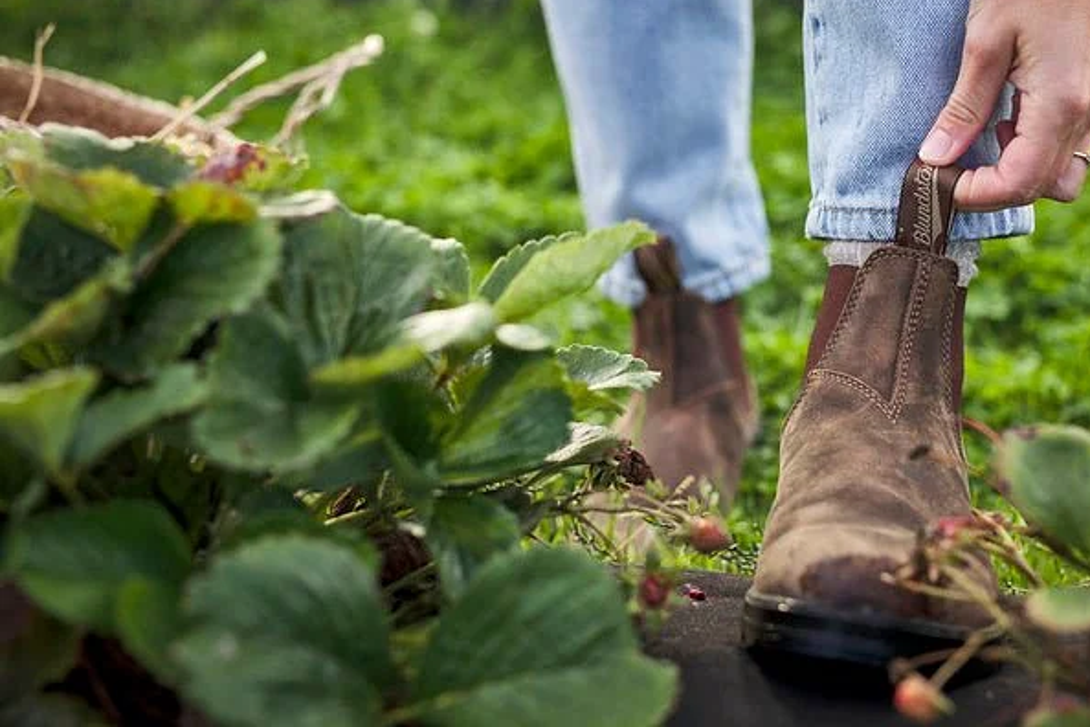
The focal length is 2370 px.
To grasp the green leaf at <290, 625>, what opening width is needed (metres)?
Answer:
0.066
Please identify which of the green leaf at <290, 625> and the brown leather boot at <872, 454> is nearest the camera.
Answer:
green leaf
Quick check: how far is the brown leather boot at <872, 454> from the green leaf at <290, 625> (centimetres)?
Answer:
31.6
